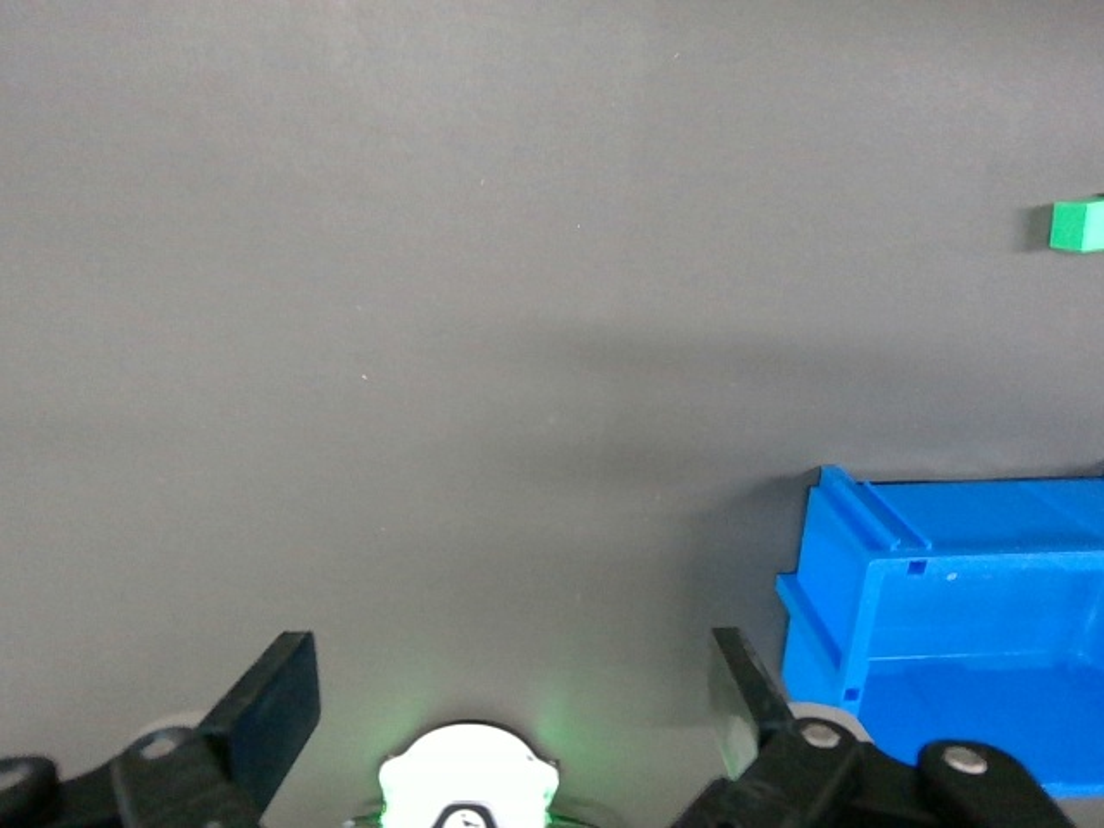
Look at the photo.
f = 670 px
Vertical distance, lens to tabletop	20.9 in.
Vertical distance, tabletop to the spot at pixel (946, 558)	5.8 in.
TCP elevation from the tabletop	15.8 in.
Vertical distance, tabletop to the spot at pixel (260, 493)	0.0 in.
